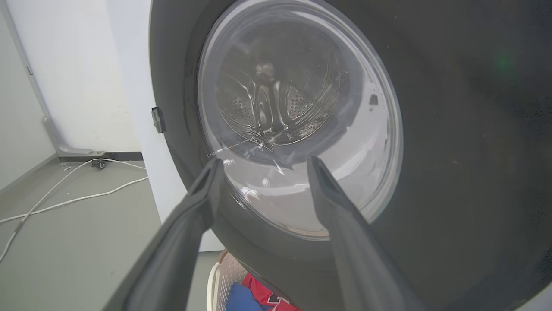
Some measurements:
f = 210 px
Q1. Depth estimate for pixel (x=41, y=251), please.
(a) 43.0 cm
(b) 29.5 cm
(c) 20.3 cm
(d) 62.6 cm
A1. d

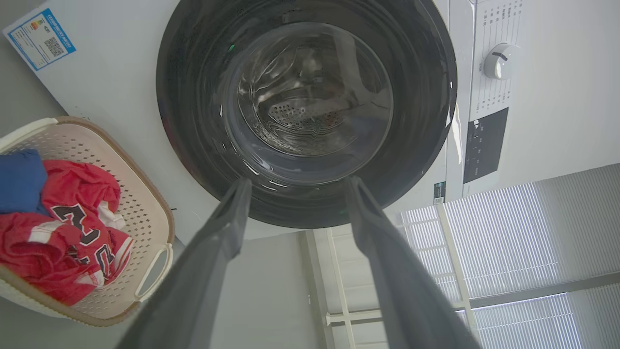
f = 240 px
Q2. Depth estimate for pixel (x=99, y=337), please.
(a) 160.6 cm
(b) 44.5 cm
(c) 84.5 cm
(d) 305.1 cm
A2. b

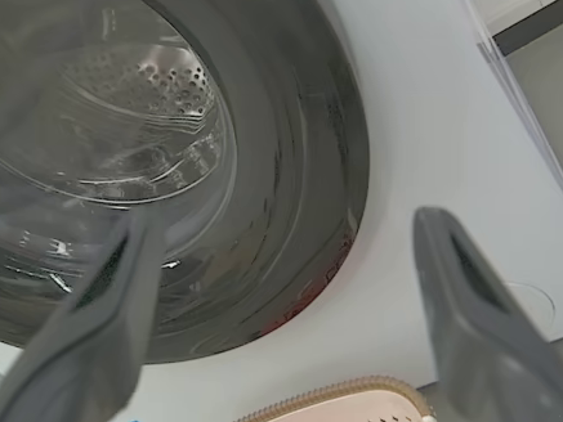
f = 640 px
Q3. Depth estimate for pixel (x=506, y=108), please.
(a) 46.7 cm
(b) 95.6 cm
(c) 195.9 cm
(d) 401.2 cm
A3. a

